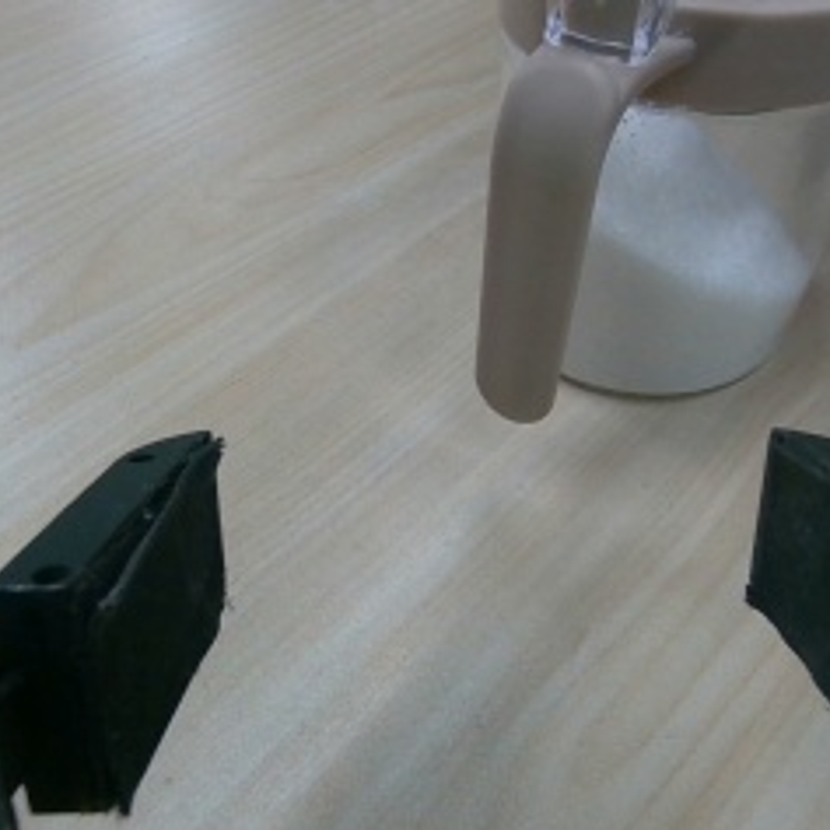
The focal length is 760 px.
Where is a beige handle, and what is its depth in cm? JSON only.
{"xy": [572, 89], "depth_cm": 11.2}
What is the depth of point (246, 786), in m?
0.13
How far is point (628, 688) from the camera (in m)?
0.14
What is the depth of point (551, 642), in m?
0.15
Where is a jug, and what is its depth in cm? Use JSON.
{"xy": [681, 145], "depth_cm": 13.8}
